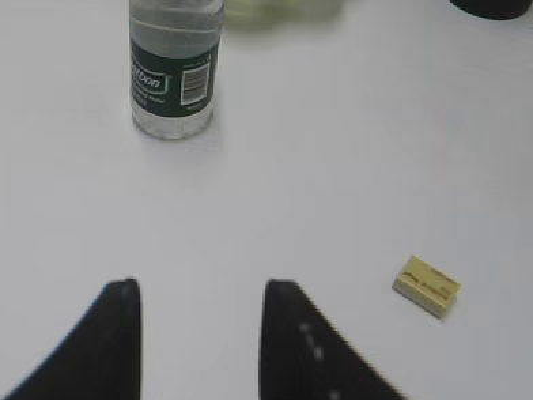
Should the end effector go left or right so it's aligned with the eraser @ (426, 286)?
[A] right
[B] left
A
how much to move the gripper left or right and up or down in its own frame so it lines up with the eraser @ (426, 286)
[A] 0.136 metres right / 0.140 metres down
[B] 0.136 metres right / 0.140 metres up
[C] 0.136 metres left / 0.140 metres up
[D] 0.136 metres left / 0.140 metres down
A
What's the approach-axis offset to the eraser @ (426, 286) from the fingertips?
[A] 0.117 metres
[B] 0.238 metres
B
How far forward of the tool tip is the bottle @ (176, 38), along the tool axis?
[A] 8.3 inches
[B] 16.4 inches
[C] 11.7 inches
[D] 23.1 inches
C
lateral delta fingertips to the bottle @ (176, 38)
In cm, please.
1.0 centimetres left.
